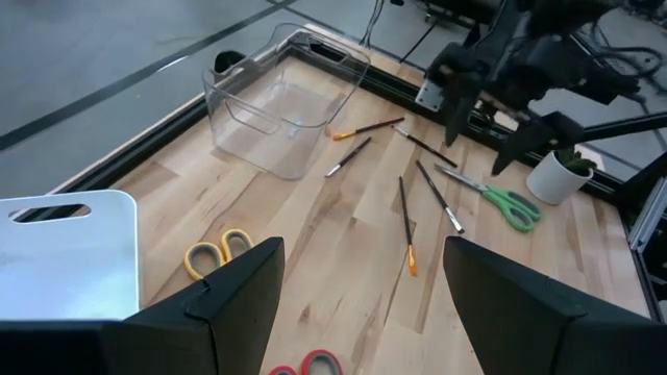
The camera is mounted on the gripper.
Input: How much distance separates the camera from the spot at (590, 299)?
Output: 0.066 metres.
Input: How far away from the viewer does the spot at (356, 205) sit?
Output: 0.477 metres.
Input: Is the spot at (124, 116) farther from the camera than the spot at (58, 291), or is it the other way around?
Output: The spot at (124, 116).
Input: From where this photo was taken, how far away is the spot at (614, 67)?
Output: 0.892 metres.
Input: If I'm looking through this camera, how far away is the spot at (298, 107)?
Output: 0.593 metres.
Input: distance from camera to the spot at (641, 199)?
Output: 0.610 metres.
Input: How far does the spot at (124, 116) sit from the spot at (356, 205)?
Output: 1.634 metres.
